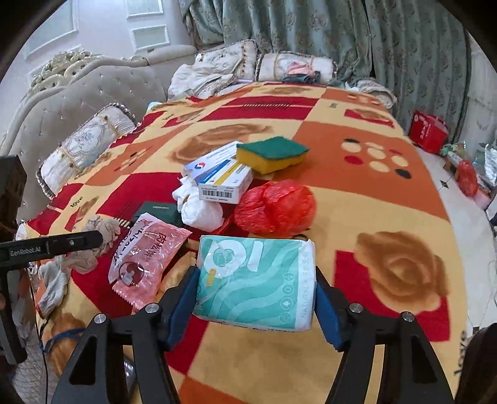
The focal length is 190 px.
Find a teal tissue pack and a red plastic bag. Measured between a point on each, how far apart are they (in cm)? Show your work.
Teal tissue pack: pixel (248, 264), depth ~ 10.4 cm
Red plastic bag: pixel (276, 208), depth ~ 17.8 cm
Difference across the image ~ 4.3 cm
Depth difference = 17.8 - 10.4 = 7.4 cm
Total distance = sqrt(difference across the image**2 + depth difference**2) = sqrt(4.3**2 + 7.4**2) = 8.6 cm
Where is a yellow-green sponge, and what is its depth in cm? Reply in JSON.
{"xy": [273, 152], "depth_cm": 25.3}
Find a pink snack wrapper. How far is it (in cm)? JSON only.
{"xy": [145, 261], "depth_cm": 16.1}
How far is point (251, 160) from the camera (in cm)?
25.4
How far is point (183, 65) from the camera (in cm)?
127.9
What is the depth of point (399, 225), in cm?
19.1
